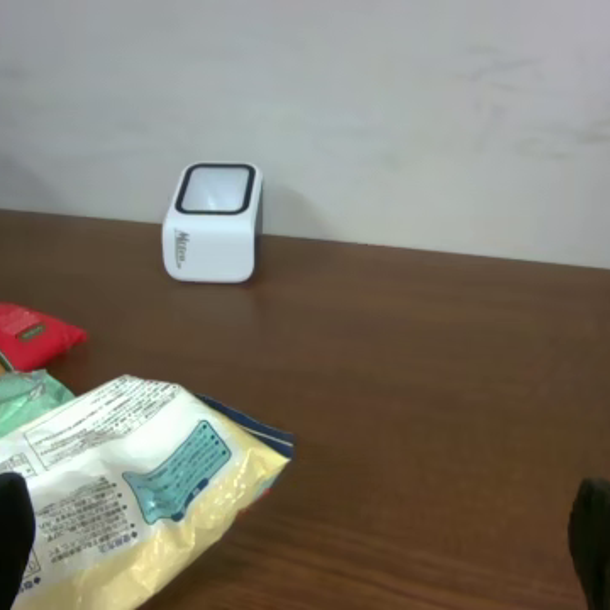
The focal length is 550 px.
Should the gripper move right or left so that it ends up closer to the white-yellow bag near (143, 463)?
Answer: left
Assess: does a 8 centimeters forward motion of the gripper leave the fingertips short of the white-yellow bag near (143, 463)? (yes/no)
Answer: Yes
